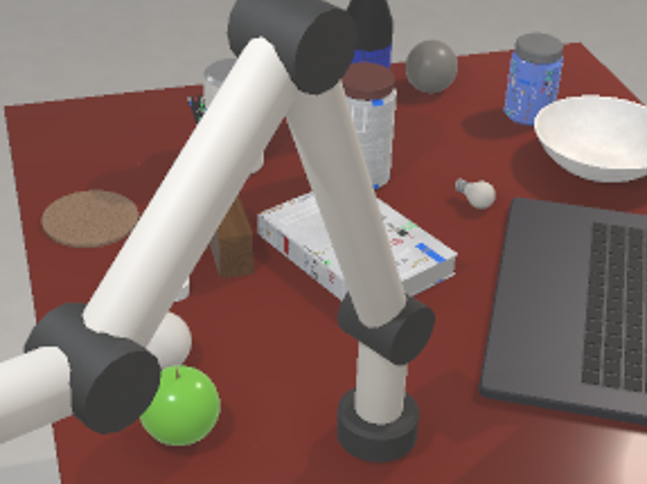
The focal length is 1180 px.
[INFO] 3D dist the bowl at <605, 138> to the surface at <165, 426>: 720 mm.
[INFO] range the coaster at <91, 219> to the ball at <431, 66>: 483 mm.
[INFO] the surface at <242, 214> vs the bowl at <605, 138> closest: The surface at <242, 214>.
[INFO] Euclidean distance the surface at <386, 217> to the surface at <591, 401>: 315 mm.
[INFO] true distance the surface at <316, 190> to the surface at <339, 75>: 109 mm.
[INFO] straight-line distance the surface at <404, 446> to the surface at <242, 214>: 330 mm.
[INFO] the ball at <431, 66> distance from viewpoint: 1487 mm.
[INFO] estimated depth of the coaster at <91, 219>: 1272 mm.
